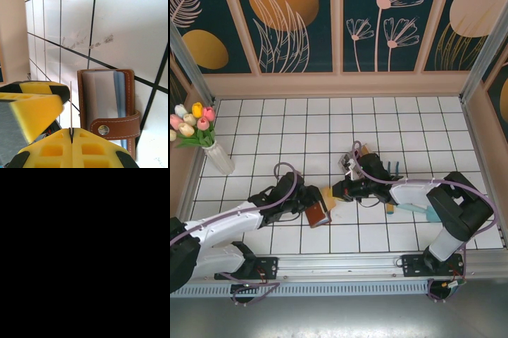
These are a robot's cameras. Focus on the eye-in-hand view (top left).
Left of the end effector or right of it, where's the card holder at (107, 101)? right
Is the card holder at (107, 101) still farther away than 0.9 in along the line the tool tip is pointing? Yes
